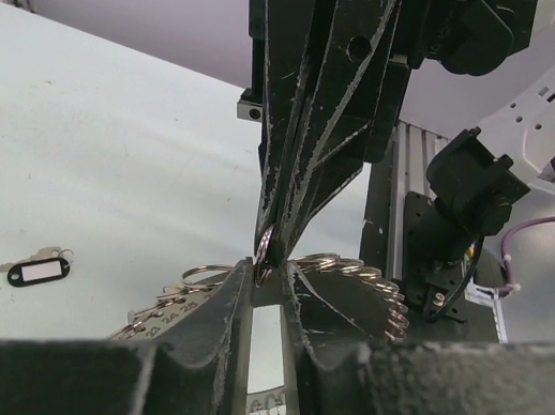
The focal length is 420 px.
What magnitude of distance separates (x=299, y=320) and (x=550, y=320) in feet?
1.68

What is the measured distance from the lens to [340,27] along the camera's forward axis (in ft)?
0.49

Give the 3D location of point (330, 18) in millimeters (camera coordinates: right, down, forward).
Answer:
(19, -70, 156)

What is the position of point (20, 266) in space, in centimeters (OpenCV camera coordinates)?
(-22.2, 5.1, 35.3)

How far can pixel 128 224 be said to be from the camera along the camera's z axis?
1.392ft

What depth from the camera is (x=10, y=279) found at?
13.55 inches

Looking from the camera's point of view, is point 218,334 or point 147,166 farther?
point 147,166

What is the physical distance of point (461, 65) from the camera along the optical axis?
0.854ft

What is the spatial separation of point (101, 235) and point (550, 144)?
1.407ft

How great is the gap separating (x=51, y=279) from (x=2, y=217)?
0.09 meters

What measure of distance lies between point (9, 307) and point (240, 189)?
0.27 m

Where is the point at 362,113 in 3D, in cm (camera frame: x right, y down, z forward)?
(3.7, -4.1, 18.5)

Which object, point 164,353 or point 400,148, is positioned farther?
point 400,148

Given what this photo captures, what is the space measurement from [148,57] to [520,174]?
0.57 meters

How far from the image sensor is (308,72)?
0.16 m

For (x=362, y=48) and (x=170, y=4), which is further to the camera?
(x=170, y=4)

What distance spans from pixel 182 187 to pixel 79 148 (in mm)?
131

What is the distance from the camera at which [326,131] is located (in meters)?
0.15

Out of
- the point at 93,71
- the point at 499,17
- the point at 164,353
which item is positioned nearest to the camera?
the point at 164,353

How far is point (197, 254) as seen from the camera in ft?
1.38

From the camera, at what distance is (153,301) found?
1.209 ft

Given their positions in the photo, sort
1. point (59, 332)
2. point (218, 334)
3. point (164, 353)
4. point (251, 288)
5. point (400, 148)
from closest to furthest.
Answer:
point (164, 353)
point (218, 334)
point (251, 288)
point (59, 332)
point (400, 148)

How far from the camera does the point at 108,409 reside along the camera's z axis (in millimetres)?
31
